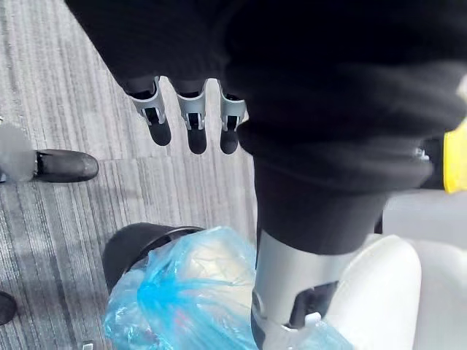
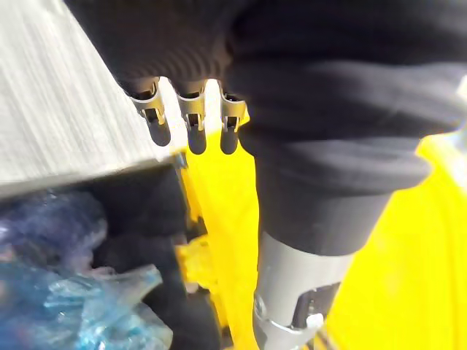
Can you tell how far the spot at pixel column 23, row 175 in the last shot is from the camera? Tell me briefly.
About 472 mm from the camera.

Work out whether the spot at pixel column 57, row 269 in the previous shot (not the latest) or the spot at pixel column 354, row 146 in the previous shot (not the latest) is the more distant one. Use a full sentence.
The spot at pixel column 57, row 269 in the previous shot (not the latest) is the more distant one.

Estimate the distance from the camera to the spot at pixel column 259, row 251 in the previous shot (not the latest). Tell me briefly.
83 mm.

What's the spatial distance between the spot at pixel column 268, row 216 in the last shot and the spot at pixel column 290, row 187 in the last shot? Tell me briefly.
Roughly 21 mm.

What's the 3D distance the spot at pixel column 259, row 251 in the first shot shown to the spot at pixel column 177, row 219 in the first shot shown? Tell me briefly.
About 566 mm.

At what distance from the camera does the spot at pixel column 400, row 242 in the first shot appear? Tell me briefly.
It's roughly 700 mm from the lens.

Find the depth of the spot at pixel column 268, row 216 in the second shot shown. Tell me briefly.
Approximately 85 mm.

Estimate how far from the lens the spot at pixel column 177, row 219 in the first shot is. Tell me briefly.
Close to 613 mm.

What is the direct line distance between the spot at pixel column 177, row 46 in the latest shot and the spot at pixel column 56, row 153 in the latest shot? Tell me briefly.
I'd say 618 mm.

